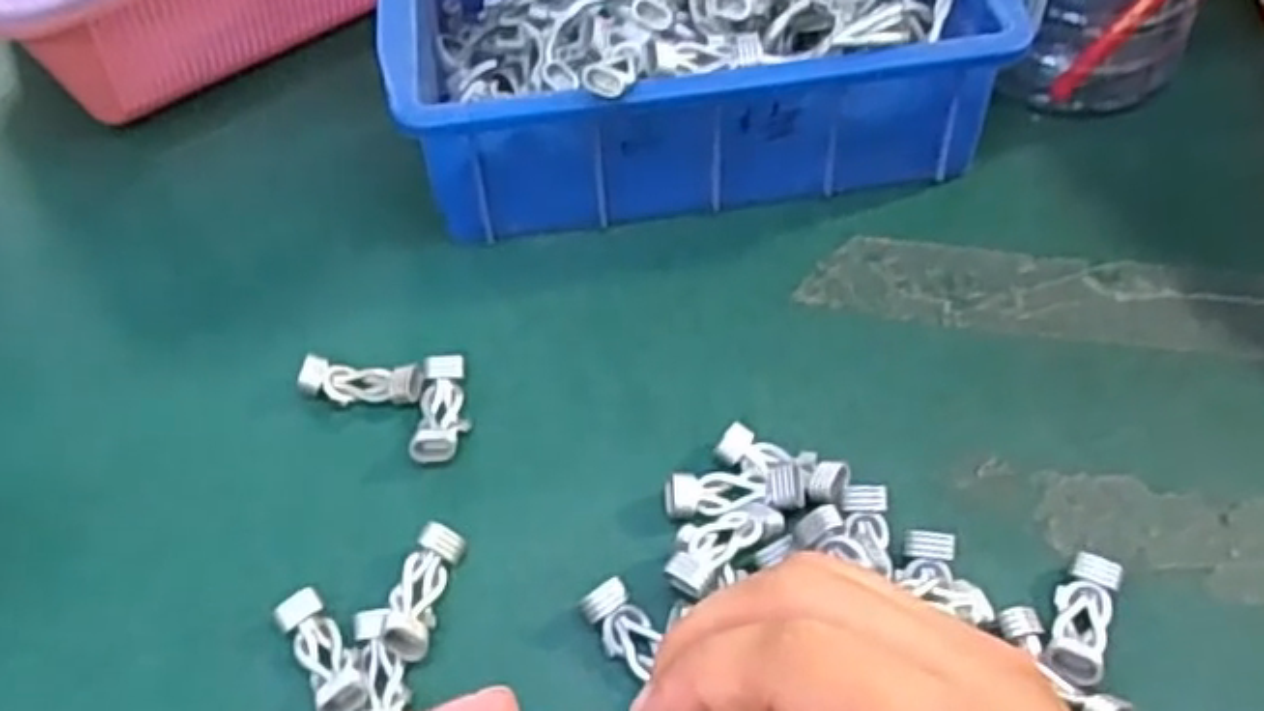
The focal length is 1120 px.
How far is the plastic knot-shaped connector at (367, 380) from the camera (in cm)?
41.1
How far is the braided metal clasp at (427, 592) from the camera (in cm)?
35.0
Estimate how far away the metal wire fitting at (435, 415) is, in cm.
40.2
